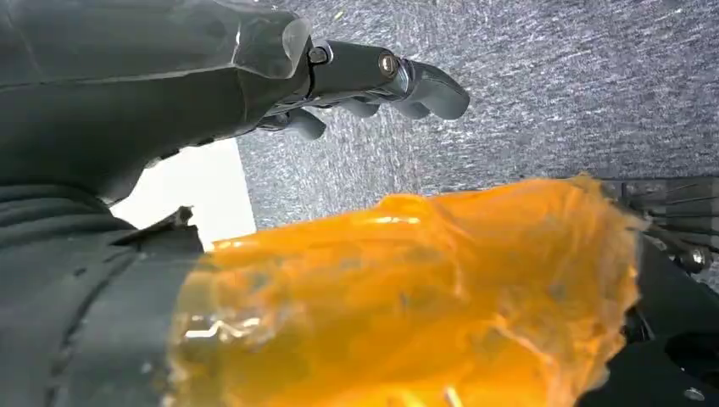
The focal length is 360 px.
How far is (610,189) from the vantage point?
0.54m

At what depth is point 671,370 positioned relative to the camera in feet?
0.59

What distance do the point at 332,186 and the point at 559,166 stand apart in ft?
2.04

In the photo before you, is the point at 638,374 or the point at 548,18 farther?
the point at 548,18

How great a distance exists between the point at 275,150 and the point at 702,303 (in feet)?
3.84

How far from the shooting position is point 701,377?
0.584 feet

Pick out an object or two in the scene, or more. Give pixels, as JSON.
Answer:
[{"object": "blurred orange mass", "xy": [406, 296]}]

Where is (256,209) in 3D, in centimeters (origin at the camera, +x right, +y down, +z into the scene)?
(-43.9, 1.8, 146.0)

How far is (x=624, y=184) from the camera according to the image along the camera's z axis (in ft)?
1.72

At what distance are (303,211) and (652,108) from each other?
0.95 m

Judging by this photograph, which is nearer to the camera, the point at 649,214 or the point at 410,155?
the point at 649,214

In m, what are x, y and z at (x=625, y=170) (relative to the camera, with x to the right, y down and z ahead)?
(0.383, -0.051, 0.531)

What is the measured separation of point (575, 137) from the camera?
56.9cm

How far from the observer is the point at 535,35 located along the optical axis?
57.2 centimetres

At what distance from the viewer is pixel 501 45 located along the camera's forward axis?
0.61 m

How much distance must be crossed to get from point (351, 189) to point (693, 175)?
0.70m

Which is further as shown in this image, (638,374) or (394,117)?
(394,117)

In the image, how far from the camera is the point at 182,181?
4.359 ft
